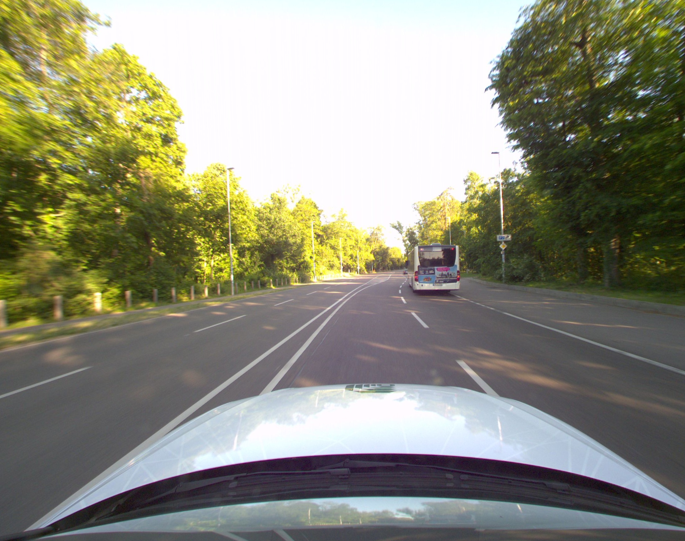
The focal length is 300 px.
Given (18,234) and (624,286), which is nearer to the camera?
(624,286)

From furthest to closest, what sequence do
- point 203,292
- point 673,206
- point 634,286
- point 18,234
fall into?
point 203,292
point 18,234
point 634,286
point 673,206

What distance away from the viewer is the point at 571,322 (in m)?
7.96

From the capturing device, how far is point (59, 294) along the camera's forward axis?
12.9 meters

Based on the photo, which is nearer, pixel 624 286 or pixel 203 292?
pixel 624 286

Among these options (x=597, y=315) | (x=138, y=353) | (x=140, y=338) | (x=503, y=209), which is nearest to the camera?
(x=138, y=353)

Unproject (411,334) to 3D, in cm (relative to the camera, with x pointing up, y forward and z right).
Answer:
(-151, 722, 168)

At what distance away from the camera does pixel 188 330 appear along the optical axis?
8845 mm

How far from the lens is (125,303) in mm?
17045

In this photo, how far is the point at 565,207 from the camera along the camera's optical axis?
13.9 metres

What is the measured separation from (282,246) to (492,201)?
25752mm

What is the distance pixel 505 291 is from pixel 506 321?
1194 centimetres

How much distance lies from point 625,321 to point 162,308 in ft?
60.8

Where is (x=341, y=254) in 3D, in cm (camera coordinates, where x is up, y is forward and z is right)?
(417, 8014, 2)

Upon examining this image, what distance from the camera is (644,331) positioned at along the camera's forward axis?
6.67 meters

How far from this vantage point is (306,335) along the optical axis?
7.44 meters

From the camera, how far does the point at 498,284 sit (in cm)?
2322

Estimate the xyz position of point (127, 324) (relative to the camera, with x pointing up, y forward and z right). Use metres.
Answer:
(-1.69, 10.29, -6.79)

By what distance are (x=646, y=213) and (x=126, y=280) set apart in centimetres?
2481

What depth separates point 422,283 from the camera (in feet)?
53.3

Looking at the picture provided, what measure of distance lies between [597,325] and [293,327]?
8.13m

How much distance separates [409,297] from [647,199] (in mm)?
11062

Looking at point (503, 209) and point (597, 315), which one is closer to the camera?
point (597, 315)
